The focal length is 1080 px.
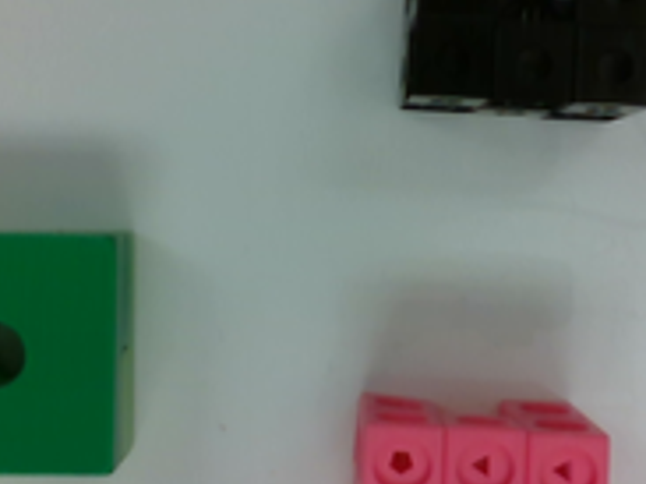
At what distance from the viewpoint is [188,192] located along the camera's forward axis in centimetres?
27.1

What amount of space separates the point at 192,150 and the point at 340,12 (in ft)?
0.166

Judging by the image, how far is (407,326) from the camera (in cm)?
27.1

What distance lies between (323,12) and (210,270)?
7.1 centimetres

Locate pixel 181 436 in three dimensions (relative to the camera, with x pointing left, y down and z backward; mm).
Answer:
(35, 48, -270)

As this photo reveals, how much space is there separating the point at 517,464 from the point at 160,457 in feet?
0.300

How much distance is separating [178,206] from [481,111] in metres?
0.079

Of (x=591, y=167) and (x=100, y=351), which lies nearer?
(x=100, y=351)

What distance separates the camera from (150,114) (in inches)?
10.67

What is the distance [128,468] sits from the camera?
0.270 m

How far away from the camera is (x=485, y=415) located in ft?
0.839

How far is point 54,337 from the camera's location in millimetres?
241

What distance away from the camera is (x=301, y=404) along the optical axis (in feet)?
0.886

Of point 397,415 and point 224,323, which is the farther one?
point 224,323

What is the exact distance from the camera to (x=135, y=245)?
0.270m

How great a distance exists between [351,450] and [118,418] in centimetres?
6.0

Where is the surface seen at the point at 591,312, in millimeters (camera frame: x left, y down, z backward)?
(-67, 18, -271)

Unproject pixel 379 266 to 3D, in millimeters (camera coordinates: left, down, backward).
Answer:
(-14, 6, -271)

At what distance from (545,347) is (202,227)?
0.298 feet

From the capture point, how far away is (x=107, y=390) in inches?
9.50
